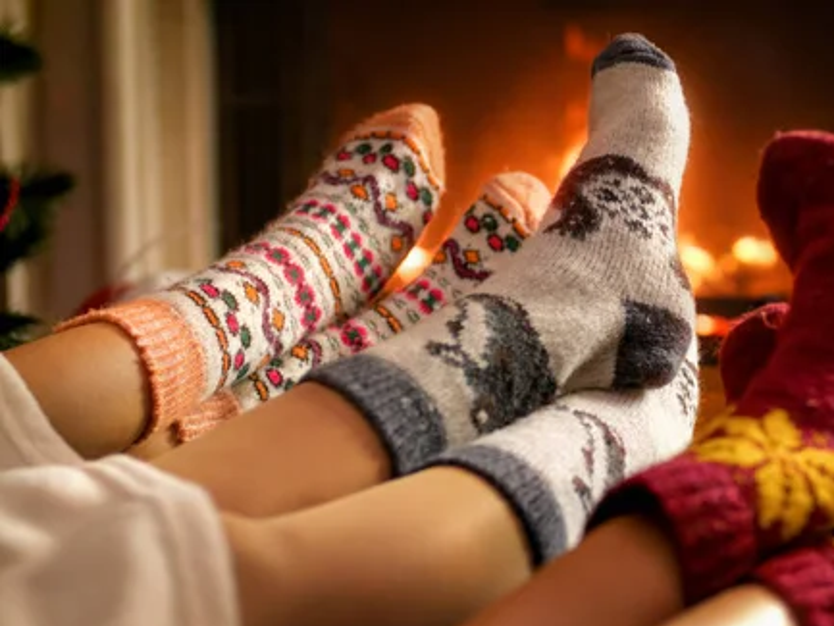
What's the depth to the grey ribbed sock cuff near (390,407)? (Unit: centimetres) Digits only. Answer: 71.7
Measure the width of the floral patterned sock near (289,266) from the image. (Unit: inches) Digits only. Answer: 3.1
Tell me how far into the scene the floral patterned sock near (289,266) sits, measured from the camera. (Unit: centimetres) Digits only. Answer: 97.7
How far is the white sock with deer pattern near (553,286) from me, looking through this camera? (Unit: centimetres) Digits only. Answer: 84.6
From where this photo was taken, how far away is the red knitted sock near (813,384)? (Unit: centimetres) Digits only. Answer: 72.1
